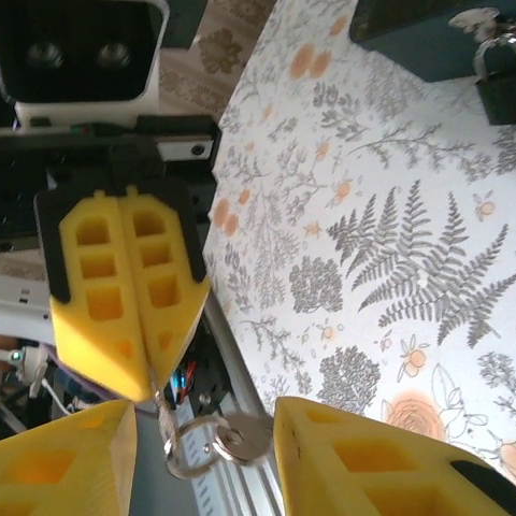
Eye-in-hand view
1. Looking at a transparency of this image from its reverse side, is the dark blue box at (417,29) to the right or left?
left
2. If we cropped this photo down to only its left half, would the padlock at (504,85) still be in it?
no
